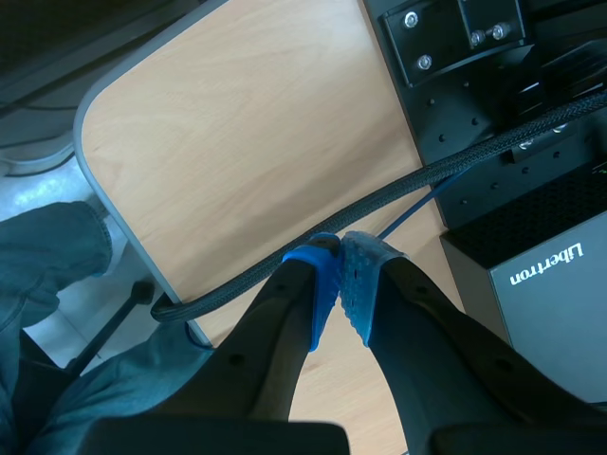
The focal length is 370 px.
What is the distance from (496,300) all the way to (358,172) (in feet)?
0.469

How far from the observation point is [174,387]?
23.69 inches

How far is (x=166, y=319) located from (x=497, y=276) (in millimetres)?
266

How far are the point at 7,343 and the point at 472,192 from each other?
0.737m

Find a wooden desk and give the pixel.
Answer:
(246, 142)

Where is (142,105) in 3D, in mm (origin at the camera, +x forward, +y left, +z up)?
(266, 118, 93)

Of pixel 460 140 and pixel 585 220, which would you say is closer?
pixel 585 220

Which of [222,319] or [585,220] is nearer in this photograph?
[585,220]

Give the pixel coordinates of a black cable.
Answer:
(399, 189)

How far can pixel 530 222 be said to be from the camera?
28.9 centimetres

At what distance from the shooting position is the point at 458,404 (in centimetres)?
7.1

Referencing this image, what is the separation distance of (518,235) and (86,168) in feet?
1.079

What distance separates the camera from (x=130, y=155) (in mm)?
277

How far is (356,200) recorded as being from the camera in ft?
1.025

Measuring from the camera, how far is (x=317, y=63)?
0.274 meters

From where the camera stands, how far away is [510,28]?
233 mm

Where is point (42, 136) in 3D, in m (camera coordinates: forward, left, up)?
(0.805, 0.577, 0.216)

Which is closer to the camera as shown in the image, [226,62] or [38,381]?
[226,62]

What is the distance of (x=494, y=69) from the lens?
282mm
